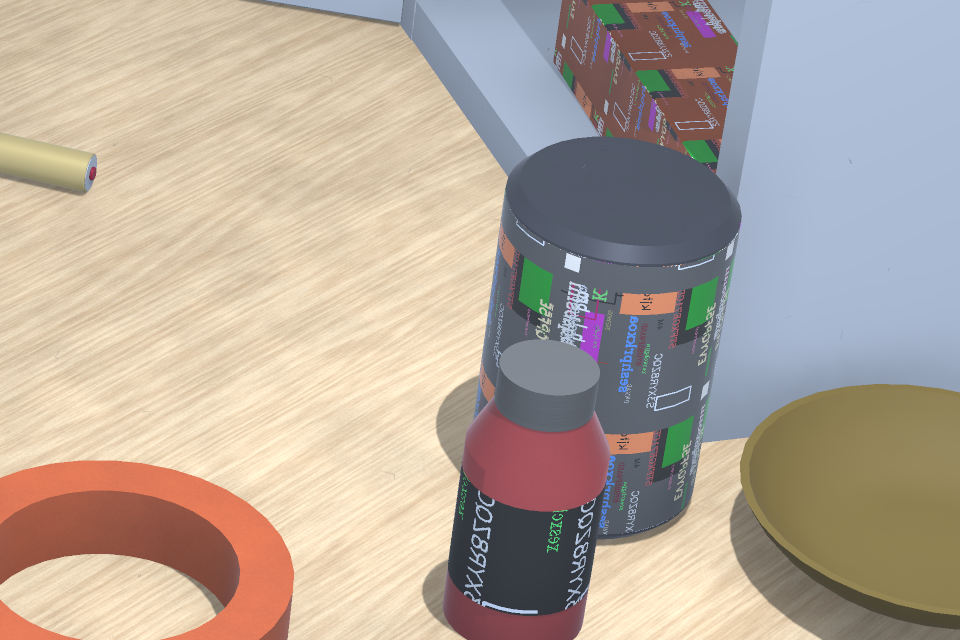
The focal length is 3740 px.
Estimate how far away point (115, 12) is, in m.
1.453
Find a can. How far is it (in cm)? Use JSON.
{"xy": [622, 298], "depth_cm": 113.9}
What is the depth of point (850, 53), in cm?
117.9
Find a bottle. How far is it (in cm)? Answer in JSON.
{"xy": [529, 499], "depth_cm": 110.6}
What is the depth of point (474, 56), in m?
1.420
